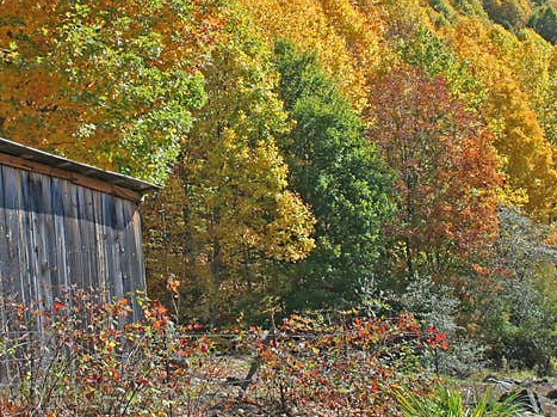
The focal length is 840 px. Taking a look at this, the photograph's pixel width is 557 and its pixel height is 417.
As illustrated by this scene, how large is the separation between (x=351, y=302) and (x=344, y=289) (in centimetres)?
180

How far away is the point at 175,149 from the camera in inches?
536

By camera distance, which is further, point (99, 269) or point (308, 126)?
point (308, 126)

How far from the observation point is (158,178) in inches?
531

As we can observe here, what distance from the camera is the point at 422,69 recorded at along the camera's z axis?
34.1 meters

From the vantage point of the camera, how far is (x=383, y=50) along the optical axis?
44.4 metres

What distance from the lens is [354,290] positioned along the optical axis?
74.7 feet

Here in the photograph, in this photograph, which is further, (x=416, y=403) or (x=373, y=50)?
(x=373, y=50)

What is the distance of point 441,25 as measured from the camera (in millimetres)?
67816

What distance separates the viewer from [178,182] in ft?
73.0

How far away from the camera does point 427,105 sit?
2869cm

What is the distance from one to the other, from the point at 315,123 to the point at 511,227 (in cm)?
687

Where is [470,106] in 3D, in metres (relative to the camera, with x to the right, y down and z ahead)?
(7.86, -4.20, 35.09)

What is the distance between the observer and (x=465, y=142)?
91.1 feet

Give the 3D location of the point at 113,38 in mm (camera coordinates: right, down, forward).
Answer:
(-2534, -2608, 12664)

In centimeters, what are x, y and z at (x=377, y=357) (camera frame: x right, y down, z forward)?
(114, 173, 1015)

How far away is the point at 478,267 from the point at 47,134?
49.7ft

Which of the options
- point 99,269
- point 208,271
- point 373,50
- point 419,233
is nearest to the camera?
point 99,269

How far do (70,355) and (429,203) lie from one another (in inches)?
802

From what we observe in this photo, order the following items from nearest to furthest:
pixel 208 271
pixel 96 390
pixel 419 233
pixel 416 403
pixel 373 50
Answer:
pixel 96 390
pixel 416 403
pixel 208 271
pixel 419 233
pixel 373 50

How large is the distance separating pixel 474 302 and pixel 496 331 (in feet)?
4.14

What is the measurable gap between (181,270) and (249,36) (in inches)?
280

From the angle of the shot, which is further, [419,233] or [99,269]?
[419,233]
